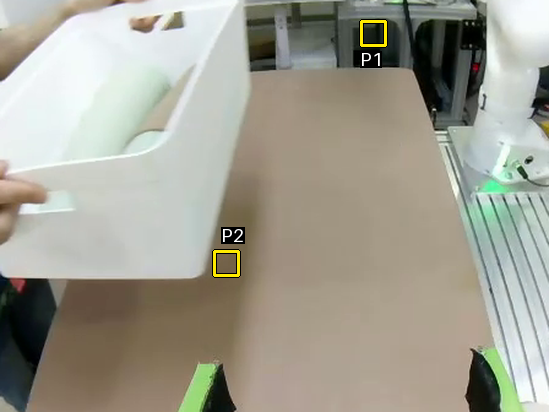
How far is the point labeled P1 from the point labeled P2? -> roughly 255.6 cm
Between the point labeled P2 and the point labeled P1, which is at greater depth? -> the point labeled P1
